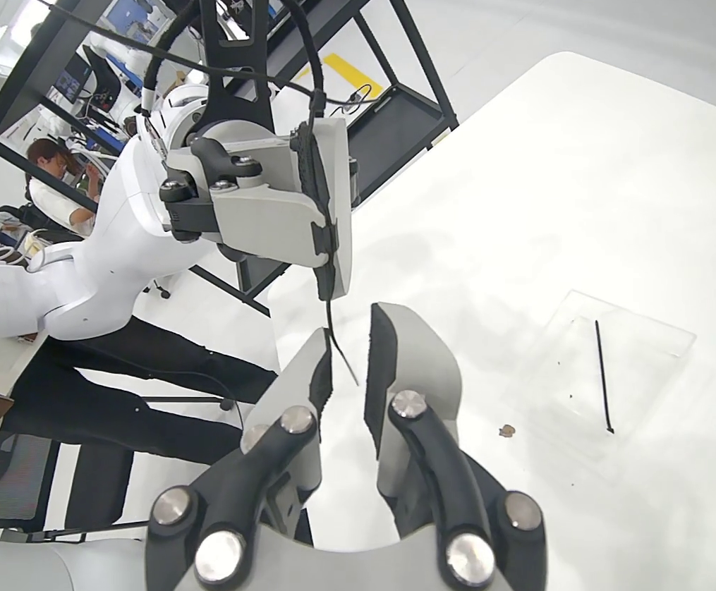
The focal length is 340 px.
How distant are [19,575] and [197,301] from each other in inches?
67.08

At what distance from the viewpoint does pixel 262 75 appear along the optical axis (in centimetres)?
20.1

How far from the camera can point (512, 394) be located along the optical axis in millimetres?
309

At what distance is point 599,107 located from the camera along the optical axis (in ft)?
1.272

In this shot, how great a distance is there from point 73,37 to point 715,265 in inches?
41.96

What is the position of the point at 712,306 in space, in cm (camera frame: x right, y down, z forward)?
(28.0, 0.9, 24.9)

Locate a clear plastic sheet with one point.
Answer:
(651, 334)

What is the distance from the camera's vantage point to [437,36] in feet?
5.388

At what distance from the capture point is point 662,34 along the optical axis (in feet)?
3.047

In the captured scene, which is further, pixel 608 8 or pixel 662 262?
pixel 608 8

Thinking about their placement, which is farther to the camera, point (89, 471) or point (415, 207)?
point (89, 471)

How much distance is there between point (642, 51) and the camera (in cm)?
94.3

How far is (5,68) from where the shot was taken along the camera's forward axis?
3205mm

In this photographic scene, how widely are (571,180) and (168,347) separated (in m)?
0.882

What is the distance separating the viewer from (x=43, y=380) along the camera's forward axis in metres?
0.682

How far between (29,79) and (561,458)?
37.61 inches

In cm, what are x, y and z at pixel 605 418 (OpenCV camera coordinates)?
(19.7, 9.8, 25.9)
